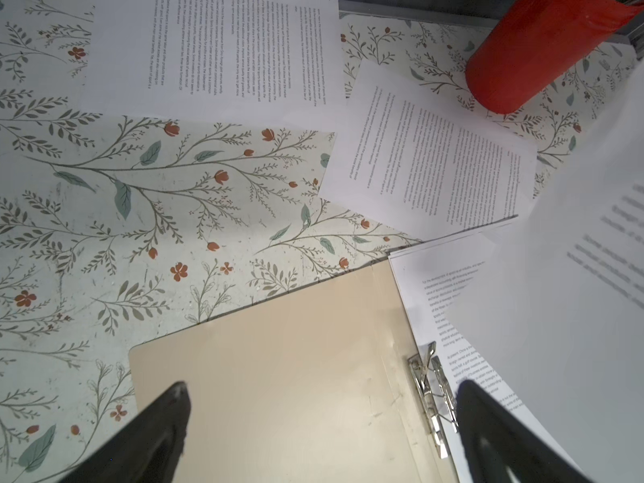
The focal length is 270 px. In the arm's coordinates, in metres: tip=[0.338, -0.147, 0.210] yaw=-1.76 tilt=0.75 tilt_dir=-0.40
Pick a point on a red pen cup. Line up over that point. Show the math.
Red pen cup: at (529, 53)
Going straight down, the gripper lands at: (282, 347)
Gap right in the picture ≈ 0.277 m
Gap up in the picture ≈ 0.313 m
Picture right, in the arm's axes = (cos(yaw), sin(yaw)) = (cos(-1.76), sin(-1.76)) = (-0.188, -0.982)
Picture up, in the arm's axes = (-sin(yaw), cos(yaw)) = (0.982, -0.188)
Move = gap right × picture right + gap up × picture up = 0.277 × (-0.188, -0.982) + 0.313 × (0.982, -0.188) = (0.255, -0.331) m
Target = tip + move = (0.338, -0.147) + (0.255, -0.331) = (0.593, -0.478) m
Distance to move = √(0.255² + (-0.331)²) = 0.418 m
Lined up to begin with (within 0.02 m)? 0.418 ≥ 0.02, so no
